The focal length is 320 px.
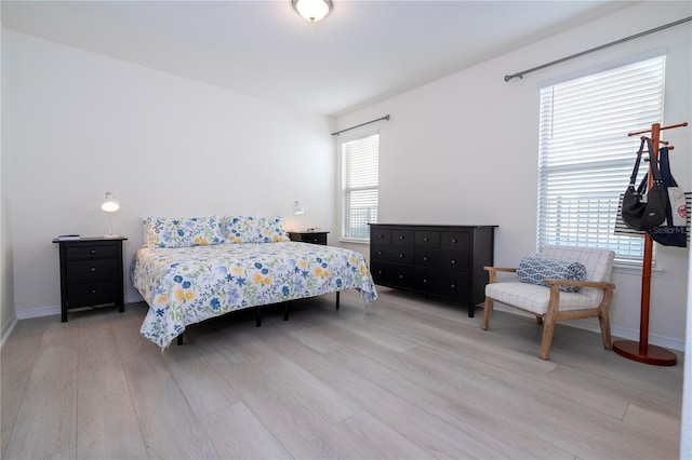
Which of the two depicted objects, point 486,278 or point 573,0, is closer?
point 573,0

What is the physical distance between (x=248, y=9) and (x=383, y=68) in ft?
5.27

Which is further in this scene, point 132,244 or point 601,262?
point 132,244

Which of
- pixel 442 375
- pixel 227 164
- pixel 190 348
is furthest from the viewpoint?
pixel 227 164

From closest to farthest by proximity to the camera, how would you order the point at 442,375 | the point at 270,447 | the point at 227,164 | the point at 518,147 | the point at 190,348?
the point at 270,447, the point at 442,375, the point at 190,348, the point at 518,147, the point at 227,164

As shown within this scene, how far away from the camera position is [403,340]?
2547 millimetres

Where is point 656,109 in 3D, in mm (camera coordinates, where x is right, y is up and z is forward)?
(2437, 945, 2502)

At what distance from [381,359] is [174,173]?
10.8 feet

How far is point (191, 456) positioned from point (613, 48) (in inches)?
157

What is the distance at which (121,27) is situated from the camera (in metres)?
2.87

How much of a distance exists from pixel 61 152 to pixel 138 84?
110 cm

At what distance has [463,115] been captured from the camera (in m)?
3.68

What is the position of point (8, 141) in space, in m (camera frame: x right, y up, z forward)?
(-3.09, 0.81, 2.92)

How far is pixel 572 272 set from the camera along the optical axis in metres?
2.48

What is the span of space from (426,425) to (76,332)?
2.93 metres

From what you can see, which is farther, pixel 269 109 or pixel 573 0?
pixel 269 109

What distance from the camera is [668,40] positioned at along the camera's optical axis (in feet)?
7.92

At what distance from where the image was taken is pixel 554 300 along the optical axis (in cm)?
226

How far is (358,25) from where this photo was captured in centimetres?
281

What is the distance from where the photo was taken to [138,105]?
11.9 ft

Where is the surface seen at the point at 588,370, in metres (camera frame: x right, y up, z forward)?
(1.57, -0.91, 2.07)

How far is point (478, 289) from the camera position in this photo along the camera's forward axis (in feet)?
10.6

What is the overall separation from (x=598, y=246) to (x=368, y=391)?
2.44 metres
